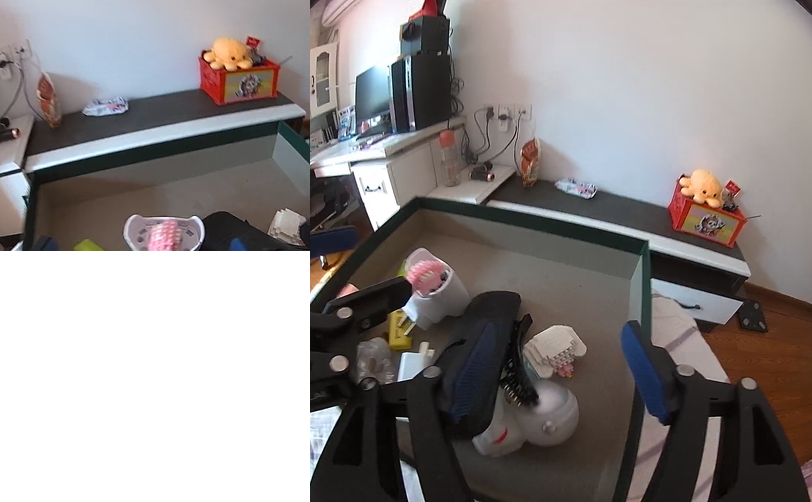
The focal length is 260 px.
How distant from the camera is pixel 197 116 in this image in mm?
1031

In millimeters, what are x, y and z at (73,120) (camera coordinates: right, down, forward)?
(-348, -26, 1084)

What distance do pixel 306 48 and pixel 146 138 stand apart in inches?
44.66

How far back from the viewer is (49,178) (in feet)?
0.783

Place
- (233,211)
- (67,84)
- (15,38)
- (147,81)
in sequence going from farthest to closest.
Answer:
1. (147,81)
2. (67,84)
3. (15,38)
4. (233,211)

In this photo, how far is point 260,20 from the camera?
1178 millimetres

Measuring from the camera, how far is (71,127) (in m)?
1.040

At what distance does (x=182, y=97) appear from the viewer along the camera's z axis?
1.188 meters

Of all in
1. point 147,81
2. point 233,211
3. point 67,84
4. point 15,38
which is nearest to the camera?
point 233,211

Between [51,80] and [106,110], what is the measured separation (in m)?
0.281

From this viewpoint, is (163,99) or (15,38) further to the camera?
(163,99)

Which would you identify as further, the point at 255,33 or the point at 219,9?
the point at 255,33

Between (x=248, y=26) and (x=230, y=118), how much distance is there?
0.537 meters

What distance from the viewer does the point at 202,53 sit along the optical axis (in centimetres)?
116.0

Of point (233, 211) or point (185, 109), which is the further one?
point (185, 109)

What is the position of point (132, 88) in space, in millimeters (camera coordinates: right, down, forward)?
(-100, -172, 1204)

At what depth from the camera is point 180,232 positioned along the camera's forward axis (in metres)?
0.163

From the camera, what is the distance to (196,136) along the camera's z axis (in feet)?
0.862

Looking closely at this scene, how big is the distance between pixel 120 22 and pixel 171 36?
236 millimetres

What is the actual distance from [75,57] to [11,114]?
0.408 meters

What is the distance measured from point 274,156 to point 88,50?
949 millimetres

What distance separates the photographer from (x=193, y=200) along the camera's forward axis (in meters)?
0.259

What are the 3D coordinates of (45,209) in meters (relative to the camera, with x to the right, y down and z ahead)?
(-0.108, 0.080, 0.228)
